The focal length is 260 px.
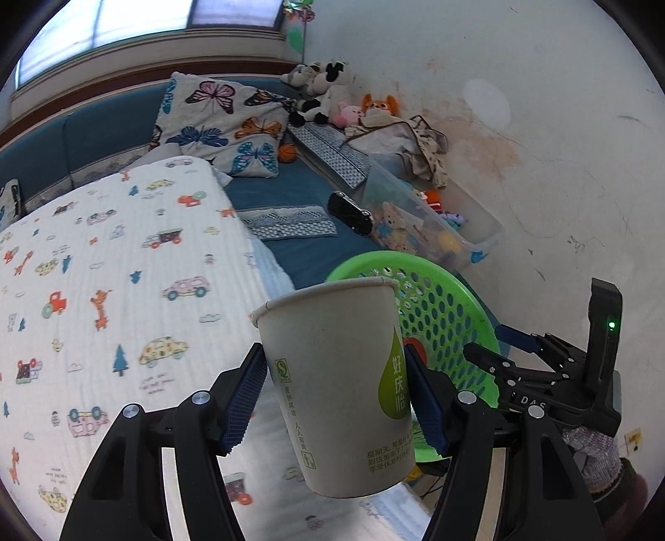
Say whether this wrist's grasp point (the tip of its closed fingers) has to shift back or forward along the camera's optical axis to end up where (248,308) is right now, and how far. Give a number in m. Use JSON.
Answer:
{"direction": "forward", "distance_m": 0.113}

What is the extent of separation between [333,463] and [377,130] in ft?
3.377

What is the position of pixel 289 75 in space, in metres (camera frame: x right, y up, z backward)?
(-0.211, 1.020, -0.944)

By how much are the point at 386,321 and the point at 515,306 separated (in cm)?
90.9

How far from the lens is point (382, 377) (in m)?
0.090

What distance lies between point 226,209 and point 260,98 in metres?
0.910

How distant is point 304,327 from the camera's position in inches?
3.55

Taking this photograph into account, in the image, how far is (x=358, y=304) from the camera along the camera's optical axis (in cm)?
9.1

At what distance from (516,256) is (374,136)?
673mm

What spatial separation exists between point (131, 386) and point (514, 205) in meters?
0.982

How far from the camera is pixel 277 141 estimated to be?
101.0 centimetres

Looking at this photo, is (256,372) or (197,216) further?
(197,216)

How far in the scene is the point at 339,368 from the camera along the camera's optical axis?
0.087 m

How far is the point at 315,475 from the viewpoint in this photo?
0.088 m

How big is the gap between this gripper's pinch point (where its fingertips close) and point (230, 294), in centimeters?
16.0

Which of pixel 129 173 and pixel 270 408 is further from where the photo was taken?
pixel 129 173

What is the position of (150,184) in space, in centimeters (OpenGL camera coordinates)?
(-29.7, 16.1, -32.0)

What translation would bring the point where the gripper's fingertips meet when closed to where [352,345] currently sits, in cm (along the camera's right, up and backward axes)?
(0.7, 1.3, 4.2)

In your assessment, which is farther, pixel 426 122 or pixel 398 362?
pixel 426 122

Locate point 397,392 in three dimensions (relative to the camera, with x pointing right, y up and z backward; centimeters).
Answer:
(2.6, -4.3, -9.2)

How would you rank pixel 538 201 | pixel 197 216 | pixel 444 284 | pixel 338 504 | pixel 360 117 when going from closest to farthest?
pixel 338 504
pixel 197 216
pixel 444 284
pixel 538 201
pixel 360 117

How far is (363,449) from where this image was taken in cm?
8.3

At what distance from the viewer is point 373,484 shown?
8.0 cm

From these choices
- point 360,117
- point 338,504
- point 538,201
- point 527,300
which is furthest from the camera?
point 360,117

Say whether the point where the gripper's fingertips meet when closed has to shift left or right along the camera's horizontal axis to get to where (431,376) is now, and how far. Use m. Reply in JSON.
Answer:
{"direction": "right", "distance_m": 0.039}

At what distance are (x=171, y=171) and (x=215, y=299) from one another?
286 millimetres

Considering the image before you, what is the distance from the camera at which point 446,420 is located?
69 mm
